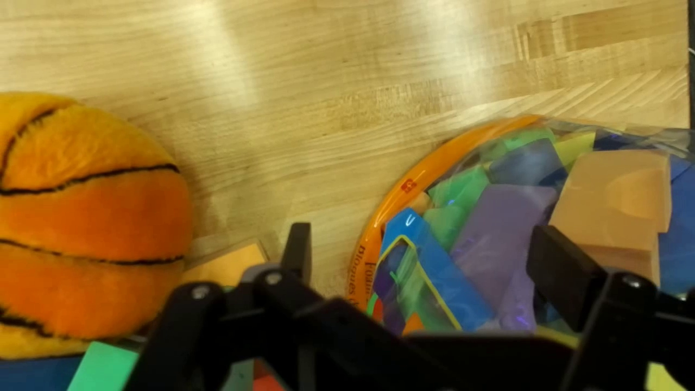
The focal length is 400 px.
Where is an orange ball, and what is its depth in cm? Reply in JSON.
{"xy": [92, 216], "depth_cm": 17.7}
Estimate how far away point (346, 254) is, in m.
0.305
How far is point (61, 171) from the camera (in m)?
0.170
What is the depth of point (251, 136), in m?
0.279
